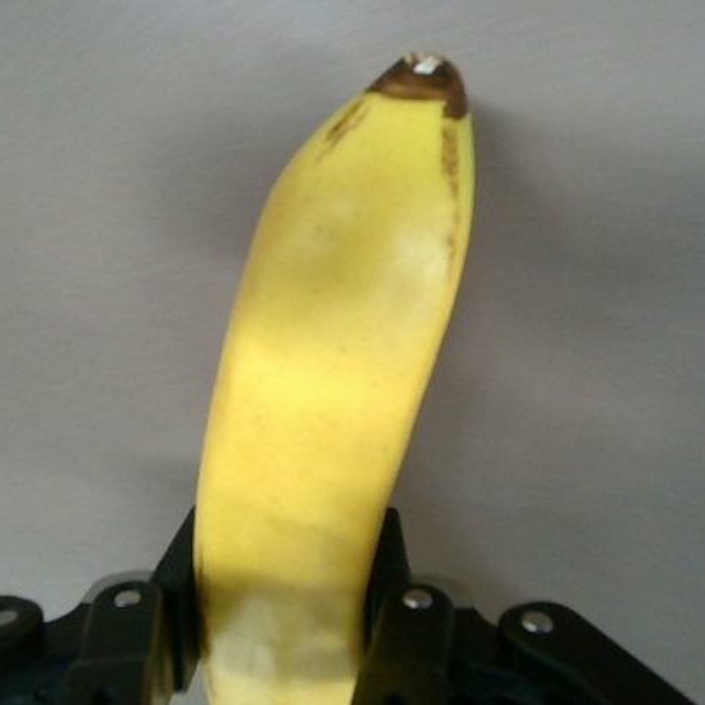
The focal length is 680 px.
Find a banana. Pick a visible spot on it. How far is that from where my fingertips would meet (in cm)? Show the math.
Where the fingertips would meet: pixel (292, 570), depth ≈ 16.4 cm
Banana: pixel (350, 284), depth ≈ 10.6 cm
Forward = object depth − fingertip depth = 10.6 − 16.4 = -5.8 cm
Right of the fingertips ≈ 1.3 cm
Down from the fingertips ≈ -6.7 cm
Distance = √(forward² + right² + down²) = √((-5.8)² + 1.3² + (-6.7)²) = 9.0 cm
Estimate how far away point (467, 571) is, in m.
0.176
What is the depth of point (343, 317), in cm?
10.7
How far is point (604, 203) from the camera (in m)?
0.143
